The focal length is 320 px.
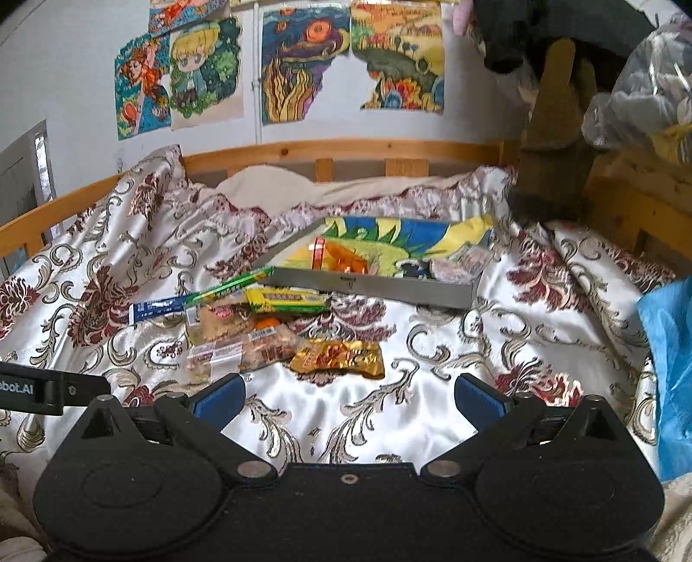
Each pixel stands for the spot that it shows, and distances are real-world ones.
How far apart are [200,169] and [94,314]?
0.618m

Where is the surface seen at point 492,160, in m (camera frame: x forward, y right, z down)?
(0.790, 0.402, -0.389)

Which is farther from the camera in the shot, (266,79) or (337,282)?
(266,79)

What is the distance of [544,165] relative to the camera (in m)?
0.431

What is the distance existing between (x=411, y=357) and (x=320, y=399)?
0.372 ft

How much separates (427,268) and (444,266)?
0.059 meters

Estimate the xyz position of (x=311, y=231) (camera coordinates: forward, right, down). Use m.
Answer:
(0.669, -0.082, -0.140)

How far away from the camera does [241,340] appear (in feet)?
1.149

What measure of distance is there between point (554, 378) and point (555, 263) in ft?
0.787

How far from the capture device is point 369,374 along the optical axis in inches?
12.70

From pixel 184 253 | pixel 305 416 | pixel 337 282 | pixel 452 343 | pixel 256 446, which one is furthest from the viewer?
pixel 184 253

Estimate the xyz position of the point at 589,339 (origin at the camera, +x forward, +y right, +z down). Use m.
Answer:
(0.319, 0.297, 0.051)

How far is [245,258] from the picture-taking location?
58.8cm

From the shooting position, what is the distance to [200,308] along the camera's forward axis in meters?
0.376

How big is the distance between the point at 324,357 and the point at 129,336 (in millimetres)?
255

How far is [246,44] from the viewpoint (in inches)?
27.36

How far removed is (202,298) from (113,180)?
0.570m

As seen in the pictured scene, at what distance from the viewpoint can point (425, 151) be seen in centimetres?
79.7

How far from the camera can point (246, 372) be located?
345 mm

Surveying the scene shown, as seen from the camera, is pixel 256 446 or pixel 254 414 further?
pixel 254 414

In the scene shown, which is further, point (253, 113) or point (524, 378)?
point (253, 113)

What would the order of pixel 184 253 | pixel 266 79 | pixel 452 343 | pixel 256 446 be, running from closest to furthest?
pixel 256 446 < pixel 452 343 < pixel 184 253 < pixel 266 79

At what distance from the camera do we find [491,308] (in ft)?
1.376
